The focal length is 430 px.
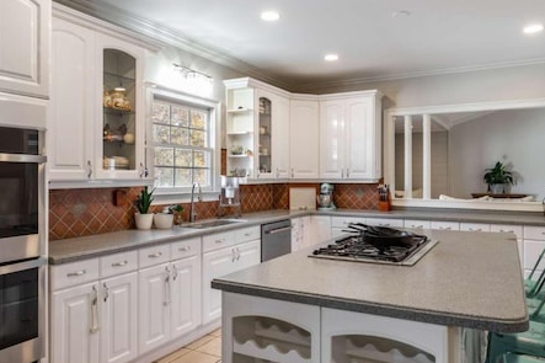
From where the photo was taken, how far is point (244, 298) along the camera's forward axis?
5.66ft

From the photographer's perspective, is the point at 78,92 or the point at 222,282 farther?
the point at 78,92

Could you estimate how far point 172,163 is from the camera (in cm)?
418

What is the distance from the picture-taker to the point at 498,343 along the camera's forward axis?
206cm

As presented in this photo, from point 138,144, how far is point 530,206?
4139mm

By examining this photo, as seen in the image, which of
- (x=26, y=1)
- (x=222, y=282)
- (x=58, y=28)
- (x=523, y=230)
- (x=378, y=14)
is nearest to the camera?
(x=222, y=282)

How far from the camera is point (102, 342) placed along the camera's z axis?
8.95 feet

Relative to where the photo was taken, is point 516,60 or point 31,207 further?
point 516,60

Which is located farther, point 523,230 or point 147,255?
point 523,230

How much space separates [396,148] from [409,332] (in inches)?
172

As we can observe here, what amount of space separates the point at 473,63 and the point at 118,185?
396 cm

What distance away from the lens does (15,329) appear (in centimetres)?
227

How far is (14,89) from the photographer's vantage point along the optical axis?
2.23m

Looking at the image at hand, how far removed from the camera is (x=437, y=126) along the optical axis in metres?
5.39

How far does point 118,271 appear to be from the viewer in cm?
281

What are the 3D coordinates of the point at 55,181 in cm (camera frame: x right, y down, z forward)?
(-134, 0, 275)

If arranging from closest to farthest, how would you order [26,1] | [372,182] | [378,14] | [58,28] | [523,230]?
[26,1]
[58,28]
[378,14]
[523,230]
[372,182]

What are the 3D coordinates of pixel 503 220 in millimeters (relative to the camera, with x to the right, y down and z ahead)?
(2314, 394, 4148)

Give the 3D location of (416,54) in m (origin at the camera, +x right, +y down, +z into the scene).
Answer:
(1.53, -1.35, 4.43)

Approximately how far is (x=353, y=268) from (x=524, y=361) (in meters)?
0.81

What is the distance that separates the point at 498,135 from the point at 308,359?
507cm

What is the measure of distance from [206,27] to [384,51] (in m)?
1.84

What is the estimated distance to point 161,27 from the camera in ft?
12.3
